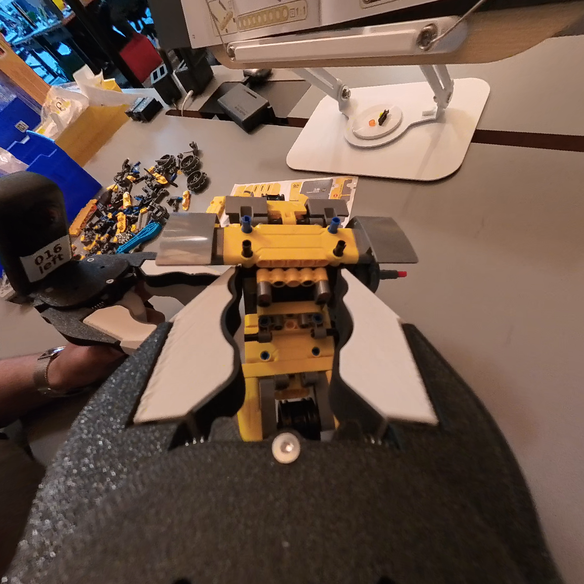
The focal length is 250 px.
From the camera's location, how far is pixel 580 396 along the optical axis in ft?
0.541

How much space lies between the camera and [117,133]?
2.116 ft

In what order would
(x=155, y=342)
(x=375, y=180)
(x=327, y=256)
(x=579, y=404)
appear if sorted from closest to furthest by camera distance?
(x=155, y=342) < (x=327, y=256) < (x=579, y=404) < (x=375, y=180)

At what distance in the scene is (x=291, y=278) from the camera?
129mm

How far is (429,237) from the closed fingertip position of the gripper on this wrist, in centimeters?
17.1

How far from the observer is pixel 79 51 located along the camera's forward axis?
10.304 feet

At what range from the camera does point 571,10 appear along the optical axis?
0.410 ft

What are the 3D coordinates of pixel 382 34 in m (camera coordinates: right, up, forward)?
(0.059, 0.168, 0.160)

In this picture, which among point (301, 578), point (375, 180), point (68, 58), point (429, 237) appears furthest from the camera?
point (68, 58)

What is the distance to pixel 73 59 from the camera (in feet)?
11.180

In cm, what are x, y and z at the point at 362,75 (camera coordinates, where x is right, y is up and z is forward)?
(11.1, 34.2, 38.8)

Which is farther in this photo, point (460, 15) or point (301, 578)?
point (460, 15)

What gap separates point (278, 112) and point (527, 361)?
48.5cm

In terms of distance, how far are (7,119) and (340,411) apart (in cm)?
192.1

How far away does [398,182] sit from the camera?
0.286 meters

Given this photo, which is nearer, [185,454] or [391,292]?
[185,454]

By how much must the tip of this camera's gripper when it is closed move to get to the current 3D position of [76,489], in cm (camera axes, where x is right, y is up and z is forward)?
(-4.3, -5.4, -10.4)

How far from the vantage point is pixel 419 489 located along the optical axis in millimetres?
46

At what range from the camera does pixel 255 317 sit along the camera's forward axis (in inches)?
5.89

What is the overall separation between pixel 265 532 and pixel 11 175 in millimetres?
253

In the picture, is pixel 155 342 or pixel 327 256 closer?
pixel 155 342

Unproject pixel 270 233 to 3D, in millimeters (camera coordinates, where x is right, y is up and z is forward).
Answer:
(-11, 31, 131)

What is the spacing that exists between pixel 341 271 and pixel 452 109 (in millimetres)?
317

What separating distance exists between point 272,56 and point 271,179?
15.5cm

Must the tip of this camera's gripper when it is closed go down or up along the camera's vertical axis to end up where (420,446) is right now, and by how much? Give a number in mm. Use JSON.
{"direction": "down", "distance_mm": 50}

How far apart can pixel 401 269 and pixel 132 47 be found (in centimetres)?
436.4

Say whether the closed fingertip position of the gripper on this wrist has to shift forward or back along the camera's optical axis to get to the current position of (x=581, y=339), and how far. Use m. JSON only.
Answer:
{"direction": "forward", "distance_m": 0.023}
